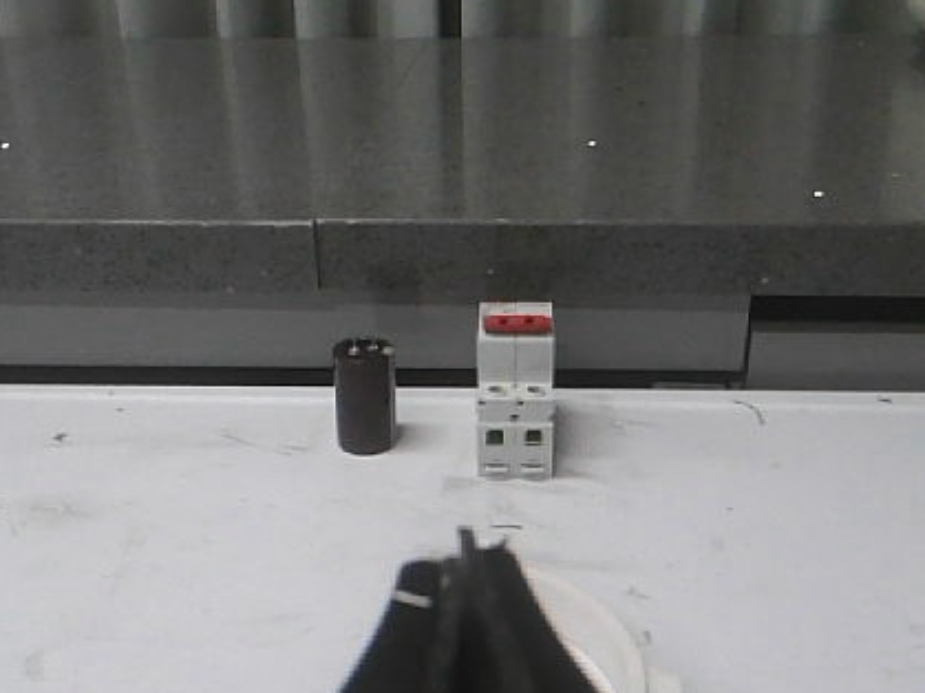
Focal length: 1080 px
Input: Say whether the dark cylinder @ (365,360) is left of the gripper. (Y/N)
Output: Y
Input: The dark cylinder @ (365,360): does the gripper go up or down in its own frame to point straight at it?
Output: down
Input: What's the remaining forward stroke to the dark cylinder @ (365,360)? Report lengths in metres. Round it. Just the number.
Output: 0.38
